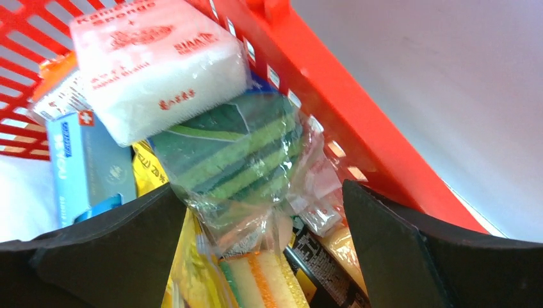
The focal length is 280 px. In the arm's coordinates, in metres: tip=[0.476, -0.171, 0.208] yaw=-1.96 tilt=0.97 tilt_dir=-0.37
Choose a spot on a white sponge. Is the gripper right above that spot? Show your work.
White sponge: pixel (153, 58)
Spot straight below the gripper: (257, 185)
Error right in the picture ≈ -0.042 m
Error up in the picture ≈ 0.056 m
Picture right, in the arm's axes = (cos(yaw), sin(yaw)) = (cos(-1.96), sin(-1.96)) = (-0.379, -0.925)
Picture up, in the arm's axes = (-sin(yaw), cos(yaw)) = (0.925, -0.379)
Move = error right × picture right + error up × picture up = -0.042 × (-0.379, -0.925) + 0.056 × (0.925, -0.379) = (0.068, 0.018) m
Goal = tip + move = (0.476, -0.171) + (0.068, 0.018) = (0.544, -0.153) m
Distance to move = √(0.068² + 0.018²) = 0.070 m
Lined up (within 0.02 m)? 0.070 ≥ 0.02, so no
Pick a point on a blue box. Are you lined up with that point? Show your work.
Blue box: pixel (83, 167)
Spot straight below the gripper: (257, 185)
Error right in the picture ≈ -0.104 m
Error up in the picture ≈ 0.011 m
Picture right, in the arm's axes = (cos(yaw), sin(yaw)) = (cos(-1.96), sin(-1.96)) = (-0.379, -0.925)
Picture up, in the arm's axes = (-sin(yaw), cos(yaw)) = (0.925, -0.379)
Move = error right × picture right + error up × picture up = -0.104 × (-0.379, -0.925) + 0.011 × (0.925, -0.379) = (0.050, 0.092) m
Goal = tip + move = (0.476, -0.171) + (0.050, 0.092) = (0.526, -0.079) m
Distance to move = √(0.050² + 0.092²) = 0.105 m
Lined up (within 0.02 m)? 0.105 ≥ 0.02, so no
